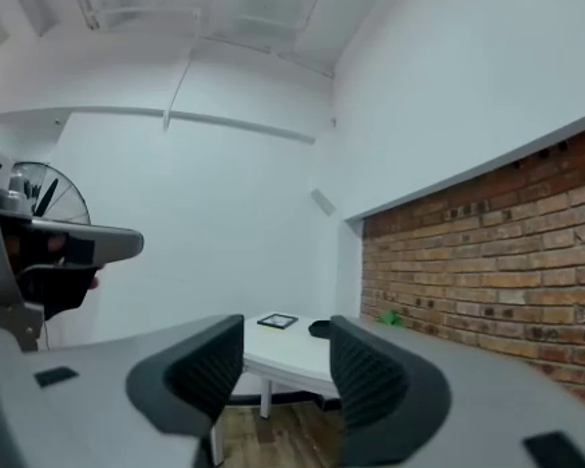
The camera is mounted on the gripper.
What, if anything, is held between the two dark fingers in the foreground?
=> Nothing
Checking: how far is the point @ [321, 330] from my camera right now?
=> 34.6 inches.
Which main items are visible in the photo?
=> Gripper fingers, white table, dark-framed flat object, fan, brick wall
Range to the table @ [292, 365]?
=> 22.6 inches.
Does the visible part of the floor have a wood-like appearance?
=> Yes
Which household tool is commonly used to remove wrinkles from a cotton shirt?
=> A clothes iron
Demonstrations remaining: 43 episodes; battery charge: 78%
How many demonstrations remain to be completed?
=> There are 43 episodes remaining.
